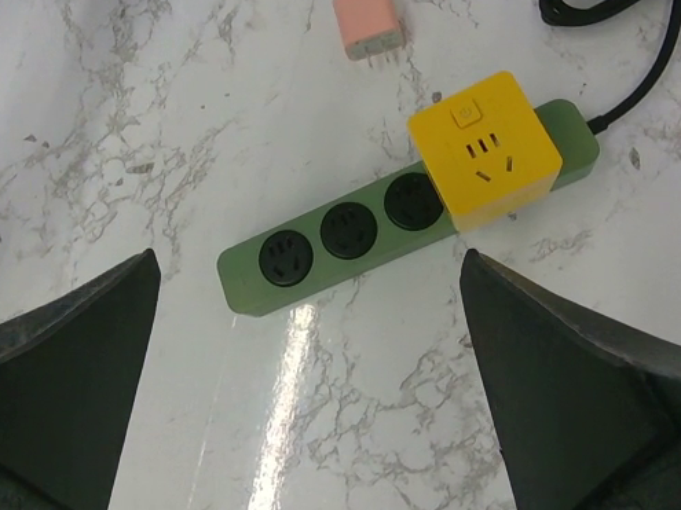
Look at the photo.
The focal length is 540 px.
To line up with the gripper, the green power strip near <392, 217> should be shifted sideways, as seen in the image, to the left.
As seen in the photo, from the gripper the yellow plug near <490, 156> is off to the right.
